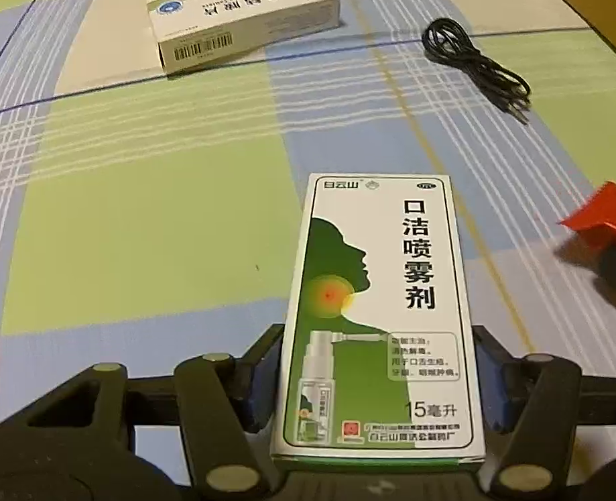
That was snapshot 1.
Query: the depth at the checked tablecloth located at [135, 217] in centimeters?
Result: 23.0cm
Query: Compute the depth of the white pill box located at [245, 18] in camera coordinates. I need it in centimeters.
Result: 28.6cm
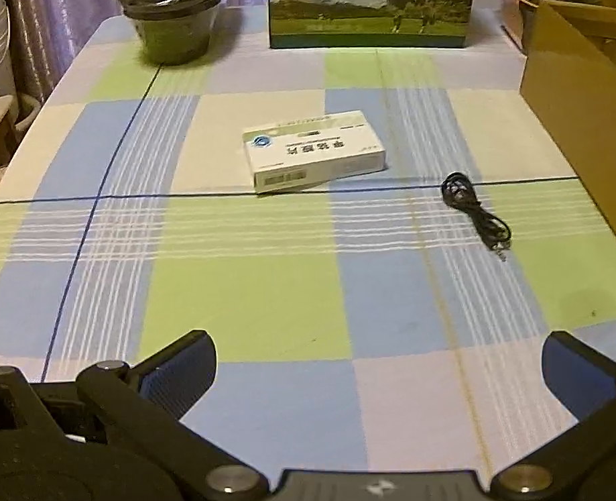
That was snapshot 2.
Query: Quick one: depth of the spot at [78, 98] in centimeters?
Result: 56.1cm
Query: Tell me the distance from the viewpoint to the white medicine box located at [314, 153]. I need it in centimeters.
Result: 44.0cm
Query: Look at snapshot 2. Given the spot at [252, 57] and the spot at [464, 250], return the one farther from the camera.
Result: The spot at [252, 57]
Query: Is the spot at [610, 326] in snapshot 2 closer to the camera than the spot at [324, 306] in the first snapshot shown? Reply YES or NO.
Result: NO
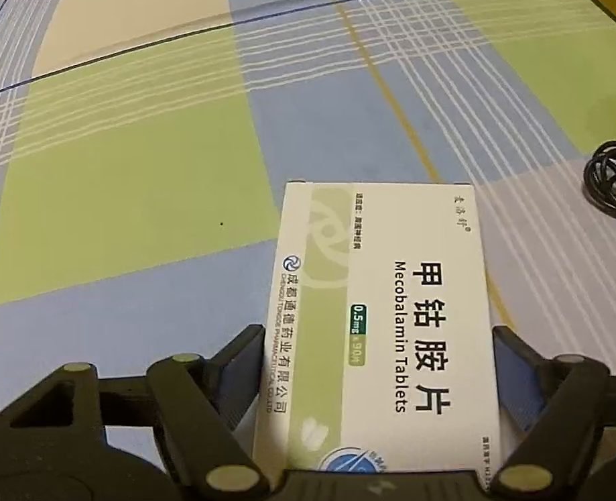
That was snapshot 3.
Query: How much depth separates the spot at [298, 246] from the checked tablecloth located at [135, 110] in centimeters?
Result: 9.5cm
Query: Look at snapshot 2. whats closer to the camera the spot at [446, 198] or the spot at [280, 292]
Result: The spot at [280, 292]
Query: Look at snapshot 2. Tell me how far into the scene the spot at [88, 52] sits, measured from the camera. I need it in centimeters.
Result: 65.0cm
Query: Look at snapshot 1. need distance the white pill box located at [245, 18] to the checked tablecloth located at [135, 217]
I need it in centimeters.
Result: 14.4cm
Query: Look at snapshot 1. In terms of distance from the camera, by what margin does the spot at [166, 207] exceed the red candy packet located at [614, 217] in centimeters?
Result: 6.0cm
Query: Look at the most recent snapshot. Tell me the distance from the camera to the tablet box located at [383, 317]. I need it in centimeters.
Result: 14.9cm
